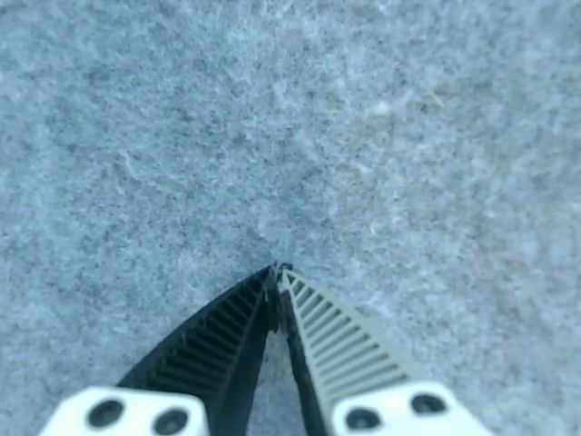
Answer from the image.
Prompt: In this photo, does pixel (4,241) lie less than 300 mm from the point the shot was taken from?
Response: yes

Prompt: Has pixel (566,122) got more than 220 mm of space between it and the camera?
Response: no

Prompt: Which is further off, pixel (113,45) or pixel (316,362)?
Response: pixel (113,45)

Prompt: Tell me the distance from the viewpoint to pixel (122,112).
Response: 116 mm

